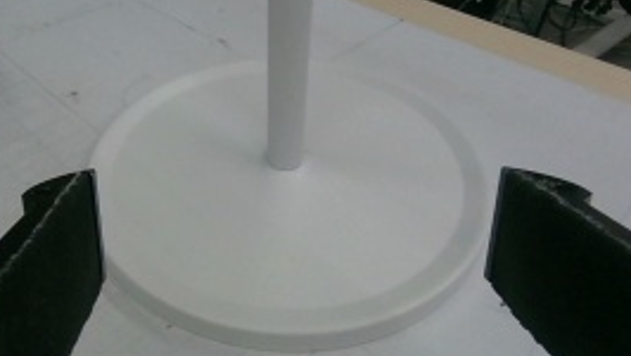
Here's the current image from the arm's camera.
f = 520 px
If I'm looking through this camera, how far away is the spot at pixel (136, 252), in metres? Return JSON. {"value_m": 0.215}
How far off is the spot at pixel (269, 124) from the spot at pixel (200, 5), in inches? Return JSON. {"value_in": 9.0}
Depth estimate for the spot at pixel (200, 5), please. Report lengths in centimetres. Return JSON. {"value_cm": 43.1}
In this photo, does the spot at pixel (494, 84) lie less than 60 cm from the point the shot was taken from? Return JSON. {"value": true}
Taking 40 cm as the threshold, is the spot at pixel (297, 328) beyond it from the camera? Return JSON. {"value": false}
